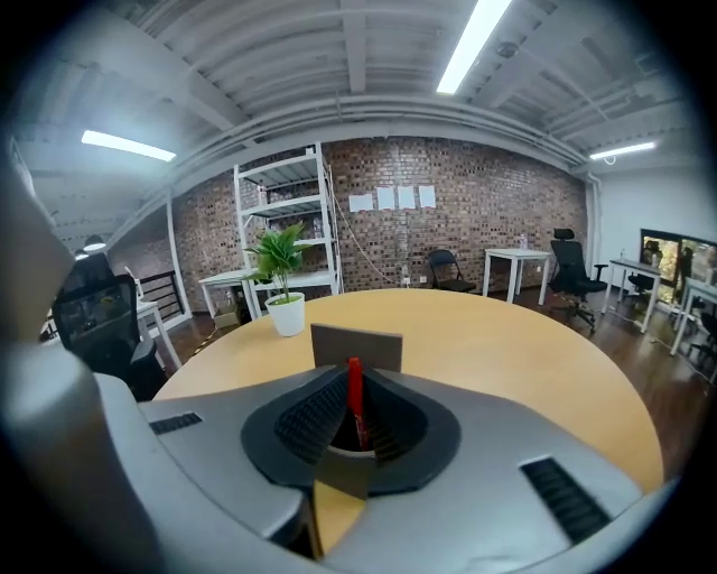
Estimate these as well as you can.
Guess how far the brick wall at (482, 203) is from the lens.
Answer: 1.96m
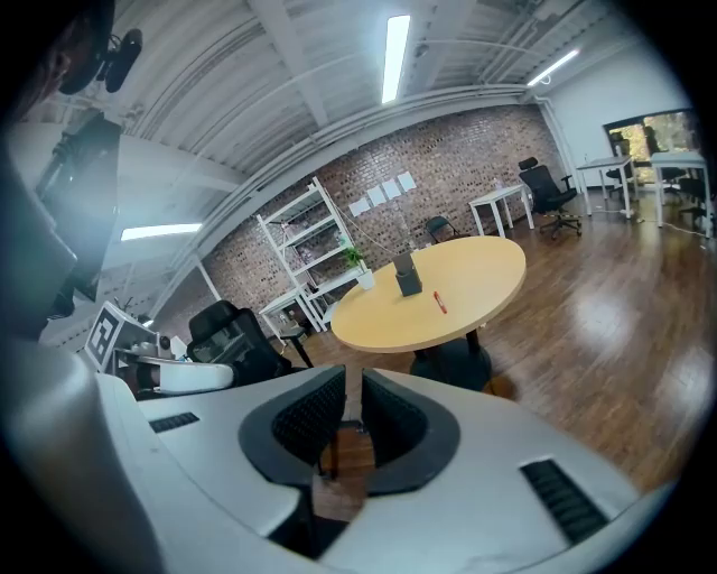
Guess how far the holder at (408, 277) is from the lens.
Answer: 0.65m
